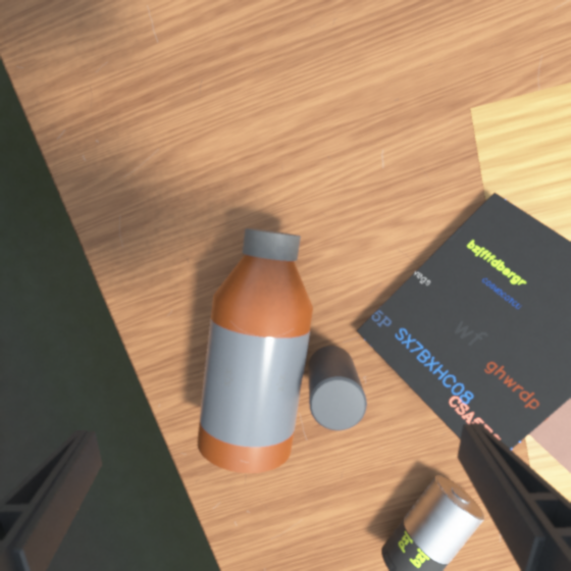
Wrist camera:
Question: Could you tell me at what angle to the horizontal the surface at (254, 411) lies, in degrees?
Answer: 10 deg.

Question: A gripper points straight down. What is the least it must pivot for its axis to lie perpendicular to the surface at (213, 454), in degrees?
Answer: 31 deg.

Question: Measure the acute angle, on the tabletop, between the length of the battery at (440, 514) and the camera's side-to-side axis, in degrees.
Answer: 59 deg.

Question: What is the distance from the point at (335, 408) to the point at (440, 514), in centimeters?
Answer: 10.4 cm.

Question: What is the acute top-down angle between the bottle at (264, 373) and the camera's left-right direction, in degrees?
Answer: 82 deg.

